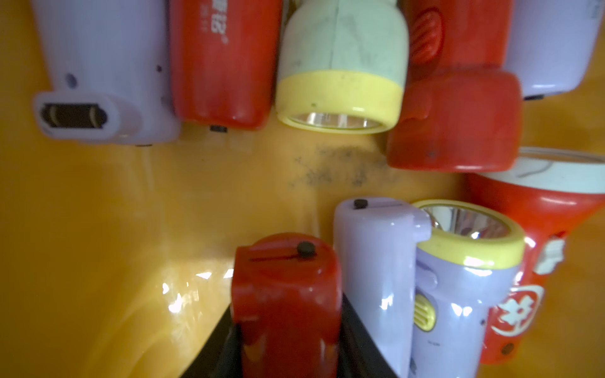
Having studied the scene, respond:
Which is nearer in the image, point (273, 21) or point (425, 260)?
point (273, 21)

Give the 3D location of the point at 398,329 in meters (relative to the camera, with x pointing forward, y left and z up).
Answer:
(0.093, -0.046, -0.060)

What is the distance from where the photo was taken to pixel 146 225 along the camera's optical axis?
0.099 metres

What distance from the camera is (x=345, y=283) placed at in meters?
0.095

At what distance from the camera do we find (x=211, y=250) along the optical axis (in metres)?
0.109

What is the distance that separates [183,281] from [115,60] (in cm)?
9.5

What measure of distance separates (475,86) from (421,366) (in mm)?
128

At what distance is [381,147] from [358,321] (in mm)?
78

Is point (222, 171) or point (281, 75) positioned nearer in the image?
point (281, 75)

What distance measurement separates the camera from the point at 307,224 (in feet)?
0.377

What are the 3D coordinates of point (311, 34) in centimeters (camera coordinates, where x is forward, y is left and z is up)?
(6.3, -0.5, 4.2)

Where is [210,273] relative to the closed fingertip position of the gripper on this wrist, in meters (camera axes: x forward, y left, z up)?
(0.016, 0.044, 0.006)

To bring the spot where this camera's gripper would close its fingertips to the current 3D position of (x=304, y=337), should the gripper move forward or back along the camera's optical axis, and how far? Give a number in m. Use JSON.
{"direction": "back", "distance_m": 0.027}

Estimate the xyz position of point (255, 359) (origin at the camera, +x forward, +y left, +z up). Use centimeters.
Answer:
(7.0, 1.3, -5.4)

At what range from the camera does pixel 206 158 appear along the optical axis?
0.101 meters

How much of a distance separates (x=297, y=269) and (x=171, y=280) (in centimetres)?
7.8

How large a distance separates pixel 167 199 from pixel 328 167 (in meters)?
0.080

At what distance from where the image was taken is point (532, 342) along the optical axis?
0.127 m

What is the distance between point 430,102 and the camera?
79 millimetres

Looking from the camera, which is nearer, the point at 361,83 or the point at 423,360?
the point at 361,83

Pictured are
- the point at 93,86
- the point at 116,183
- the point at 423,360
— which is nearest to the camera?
the point at 93,86

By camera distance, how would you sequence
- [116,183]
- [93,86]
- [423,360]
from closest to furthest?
[93,86], [116,183], [423,360]

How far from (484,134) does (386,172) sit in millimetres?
46

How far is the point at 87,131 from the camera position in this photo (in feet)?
0.199

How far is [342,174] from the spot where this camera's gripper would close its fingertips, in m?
0.063

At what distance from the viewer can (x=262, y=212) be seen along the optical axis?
110 millimetres

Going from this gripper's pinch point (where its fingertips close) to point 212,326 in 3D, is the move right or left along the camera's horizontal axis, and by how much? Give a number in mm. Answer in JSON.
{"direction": "left", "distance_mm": 45}
